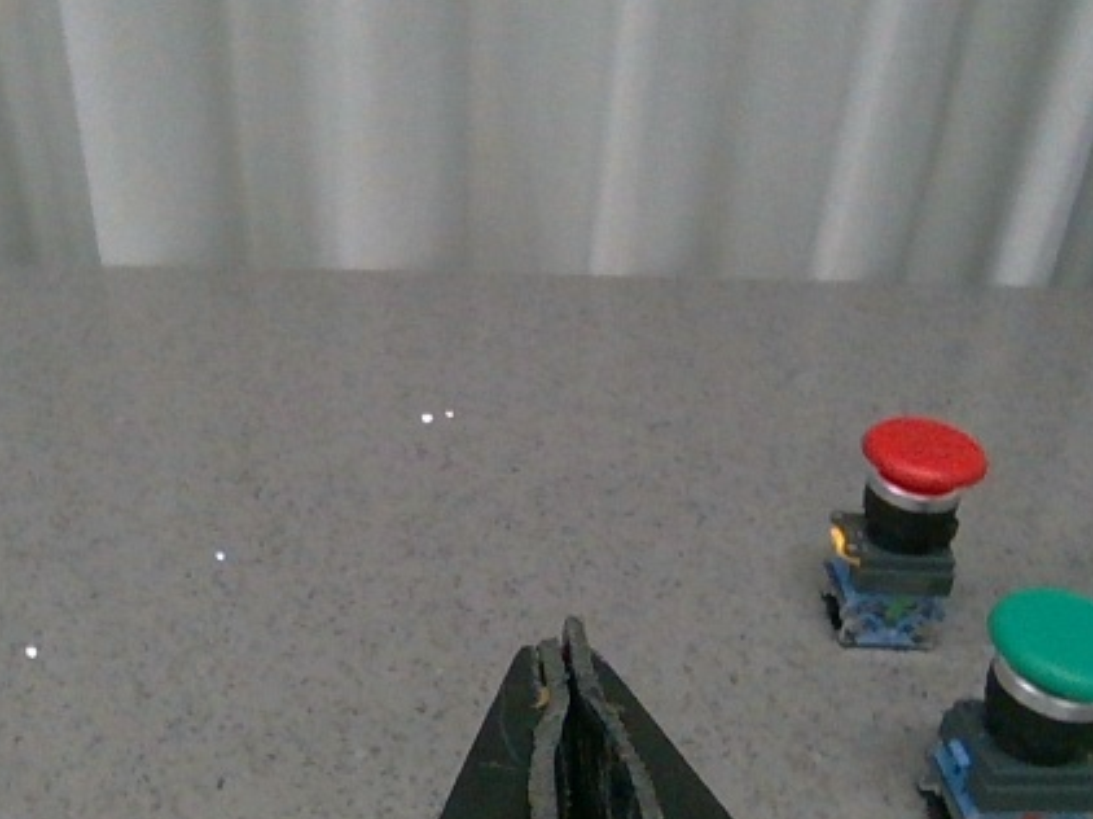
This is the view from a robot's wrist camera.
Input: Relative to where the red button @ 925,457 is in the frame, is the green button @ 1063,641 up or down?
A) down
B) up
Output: A
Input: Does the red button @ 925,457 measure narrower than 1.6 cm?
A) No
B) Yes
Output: A
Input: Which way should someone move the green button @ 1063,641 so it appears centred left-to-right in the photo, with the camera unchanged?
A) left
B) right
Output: A
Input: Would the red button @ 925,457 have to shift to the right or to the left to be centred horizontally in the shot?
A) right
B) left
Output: B
